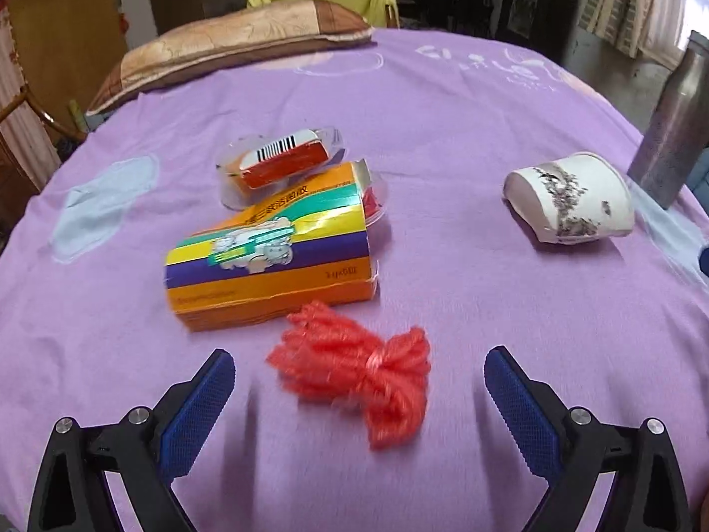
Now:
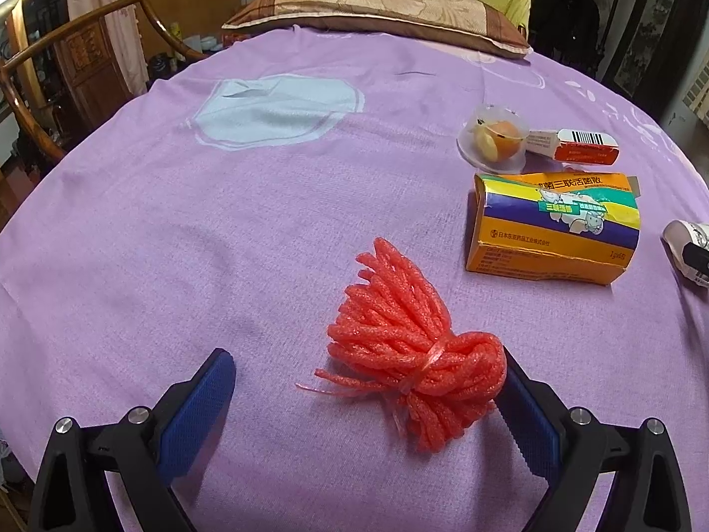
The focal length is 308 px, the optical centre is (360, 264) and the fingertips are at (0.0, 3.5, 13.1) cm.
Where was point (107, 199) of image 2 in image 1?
[9, 323]
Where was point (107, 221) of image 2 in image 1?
[11, 342]
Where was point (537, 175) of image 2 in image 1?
[248, 210]
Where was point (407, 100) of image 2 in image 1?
[198, 155]
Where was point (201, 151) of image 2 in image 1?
[53, 268]
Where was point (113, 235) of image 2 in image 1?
[15, 353]
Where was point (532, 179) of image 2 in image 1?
[242, 218]
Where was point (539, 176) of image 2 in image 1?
[250, 211]
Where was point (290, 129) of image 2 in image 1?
[101, 230]
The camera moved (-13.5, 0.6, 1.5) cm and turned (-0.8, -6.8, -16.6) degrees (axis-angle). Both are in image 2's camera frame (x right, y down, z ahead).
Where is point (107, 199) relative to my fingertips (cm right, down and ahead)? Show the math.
Match in image 1: (9, 323)
Lens distortion: too large to triangulate
Depth ≈ 15.6 cm
Right of the camera ≈ -17.6 cm
Down from the camera ≈ -4.5 cm
From the fingertips = (right, down, depth) - fingertips = (-17.6, -4.5, 15.6) - (0.0, 3.5, 13.1) = (-17.6, -8.0, 2.5) cm
Between the fingers? no
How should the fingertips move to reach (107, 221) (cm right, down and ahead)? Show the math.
Match in image 1: (11, 342)
Lens distortion: too large to triangulate
Depth ≈ 14.5 cm
Right of the camera ≈ -16.1 cm
Down from the camera ≈ -2.8 cm
From the fingertips = (right, down, depth) - fingertips = (-16.1, -2.8, 14.5) - (0.0, 3.5, 13.1) = (-16.1, -6.3, 1.4) cm
Between the fingers? no
